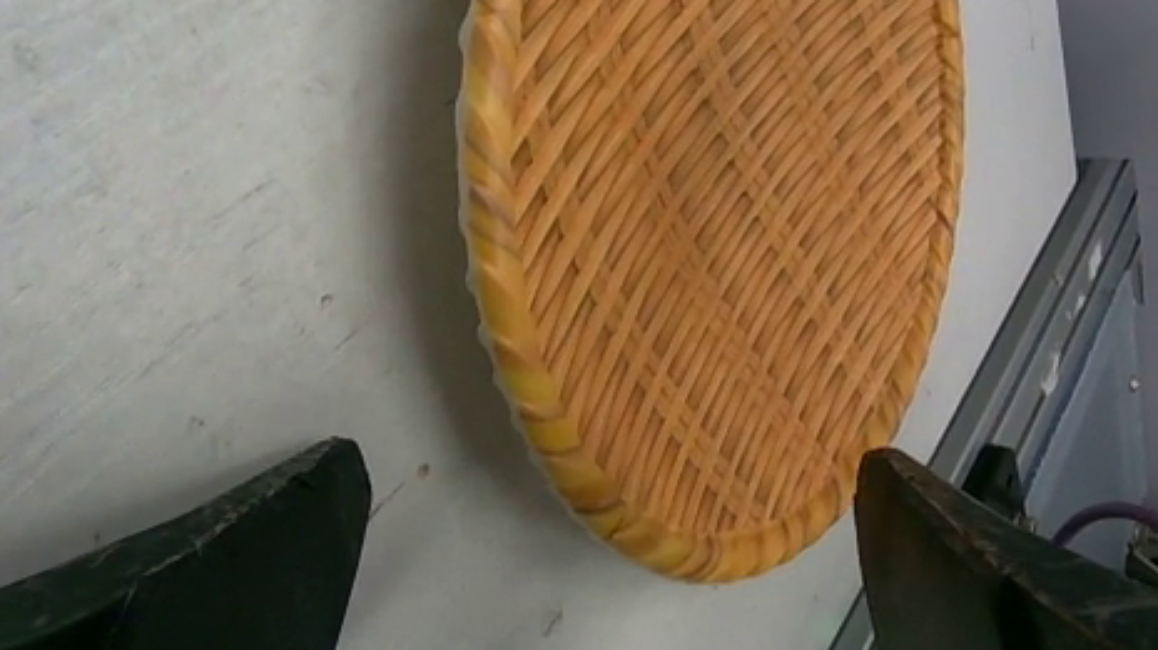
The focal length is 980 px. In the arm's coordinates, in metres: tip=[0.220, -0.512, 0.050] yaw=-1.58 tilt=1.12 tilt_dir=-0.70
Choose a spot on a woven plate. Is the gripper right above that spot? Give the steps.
Woven plate: pixel (710, 110)
Going straight down, the gripper lands at: (555, 456)
Gap right in the picture ~ 0.061 m
Gap up in the picture ~ 0.061 m
Picture right, in the arm's axes = (cos(yaw), sin(yaw)) = (cos(-1.58), sin(-1.58)) = (-0.009, -1.000)
Picture up, in the arm's axes = (-sin(yaw), cos(yaw)) = (1.000, -0.009)
Move = gap right * picture right + gap up * picture up = 0.061 * (-0.009, -1.000) + 0.061 * (1.000, -0.009) = (0.060, -0.062) m
Goal = tip + move = (0.220, -0.512) + (0.060, -0.062) = (0.280, -0.574) m
Length of the move = sqrt(0.060**2 + (-0.062)**2) = 0.086 m
Lined up (within 0.02 m)? 0.086 >= 0.02, so no
